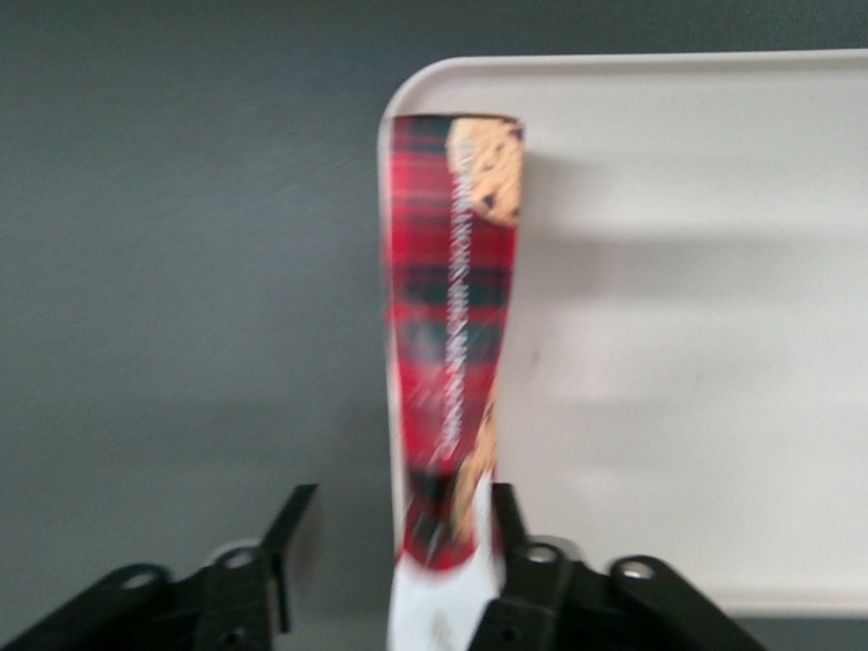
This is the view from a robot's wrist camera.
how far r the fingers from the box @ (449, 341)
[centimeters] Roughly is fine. 5 centimeters
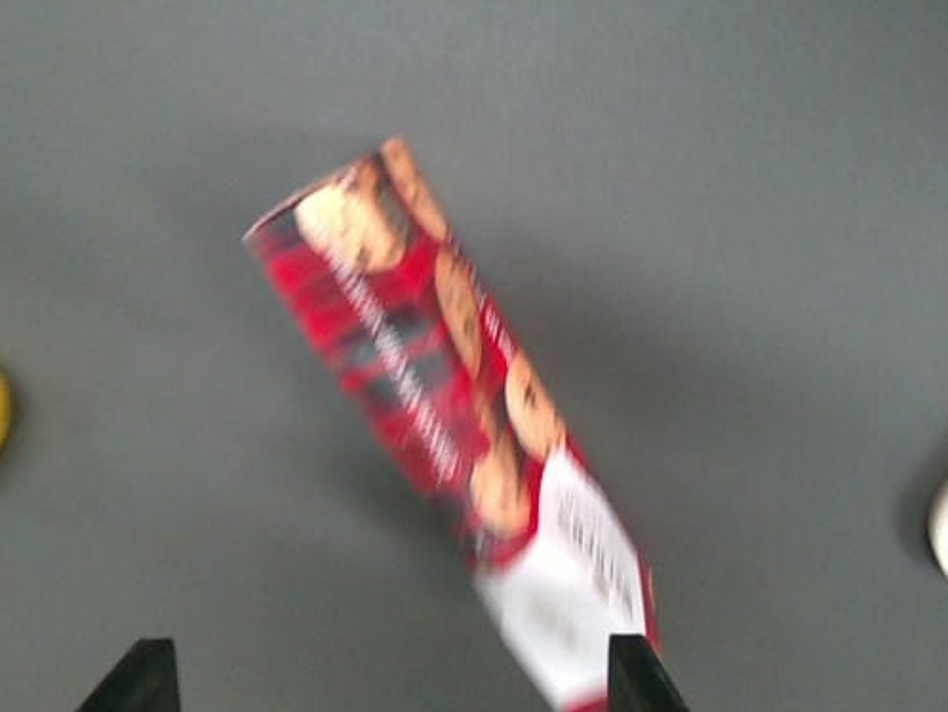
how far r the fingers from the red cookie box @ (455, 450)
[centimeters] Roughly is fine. 9 centimeters
